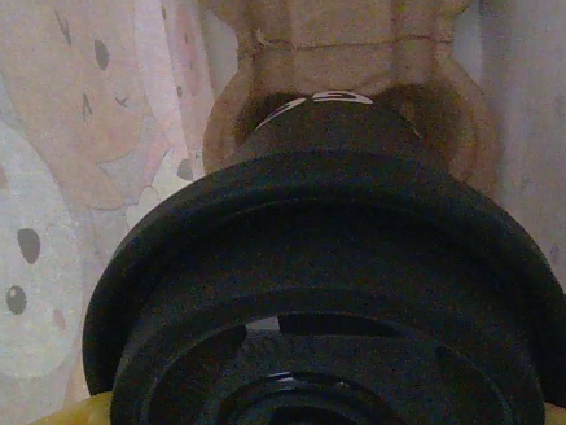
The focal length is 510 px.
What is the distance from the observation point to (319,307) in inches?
2.52

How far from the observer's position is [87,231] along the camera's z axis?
0.836 ft

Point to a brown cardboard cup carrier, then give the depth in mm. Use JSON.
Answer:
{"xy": [336, 51], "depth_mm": 166}

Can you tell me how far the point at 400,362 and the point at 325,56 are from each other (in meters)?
0.120

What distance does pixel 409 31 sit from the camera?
6.55 inches

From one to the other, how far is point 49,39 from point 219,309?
7.63 inches

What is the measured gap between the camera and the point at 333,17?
0.535ft

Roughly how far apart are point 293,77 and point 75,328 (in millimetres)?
194

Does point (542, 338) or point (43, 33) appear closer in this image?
point (542, 338)

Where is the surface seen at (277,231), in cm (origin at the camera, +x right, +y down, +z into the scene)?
(-0.1, 0.3, 7.4)

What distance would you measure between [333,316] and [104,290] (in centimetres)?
3.8

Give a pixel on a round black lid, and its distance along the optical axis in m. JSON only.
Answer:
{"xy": [329, 349], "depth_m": 0.070}

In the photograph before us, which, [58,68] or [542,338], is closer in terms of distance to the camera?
[542,338]

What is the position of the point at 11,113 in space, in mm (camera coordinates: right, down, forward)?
(-119, -43, 234)

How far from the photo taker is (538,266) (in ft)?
0.244

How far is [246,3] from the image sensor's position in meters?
0.162

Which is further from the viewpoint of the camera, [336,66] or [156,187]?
[156,187]

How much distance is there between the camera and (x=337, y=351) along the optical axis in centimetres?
7.0

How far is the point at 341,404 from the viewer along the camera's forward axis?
0.233 feet
